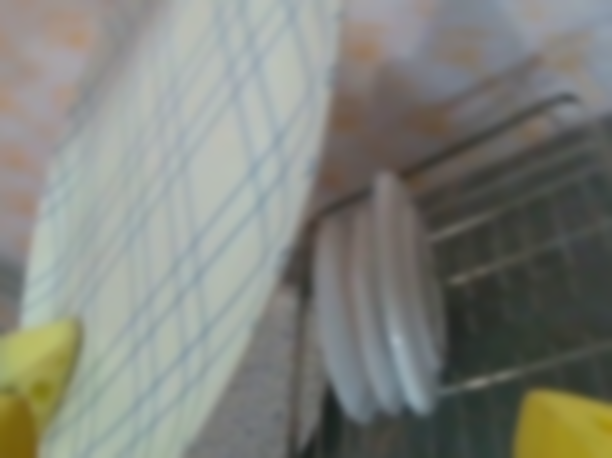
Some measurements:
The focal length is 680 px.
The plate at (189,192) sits 14 centimetres from the gripper's fingertips.
